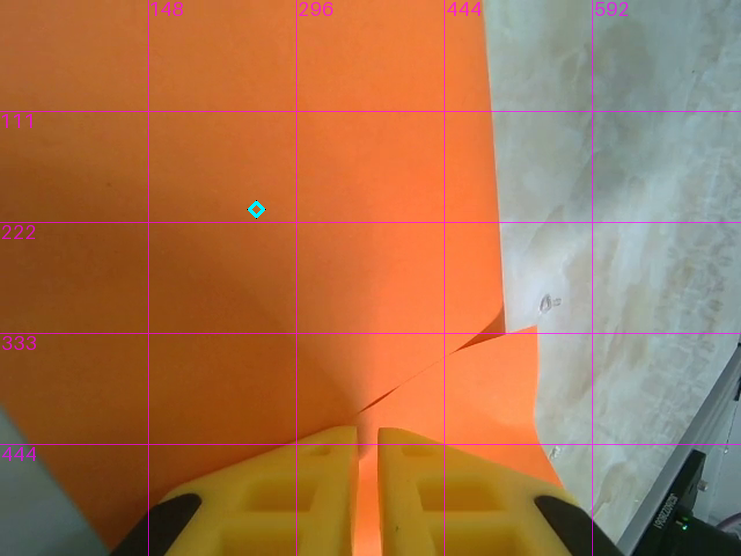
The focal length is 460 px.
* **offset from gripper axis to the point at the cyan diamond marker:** left 0.7 inches, then up 2.0 inches
